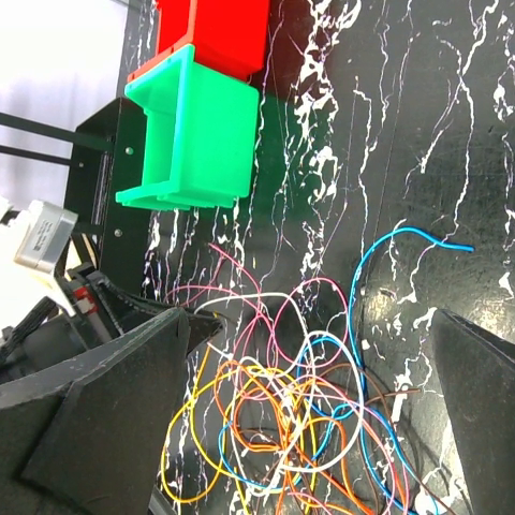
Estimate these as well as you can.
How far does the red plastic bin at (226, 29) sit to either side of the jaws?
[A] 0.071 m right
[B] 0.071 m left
[B] 0.071 m left
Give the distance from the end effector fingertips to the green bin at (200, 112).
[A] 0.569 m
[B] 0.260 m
[B] 0.260 m
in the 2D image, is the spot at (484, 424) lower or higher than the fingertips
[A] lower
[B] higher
[A] lower
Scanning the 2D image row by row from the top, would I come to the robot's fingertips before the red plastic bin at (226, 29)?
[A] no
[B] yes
[A] no
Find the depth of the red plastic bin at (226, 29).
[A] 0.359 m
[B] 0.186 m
[A] 0.359 m
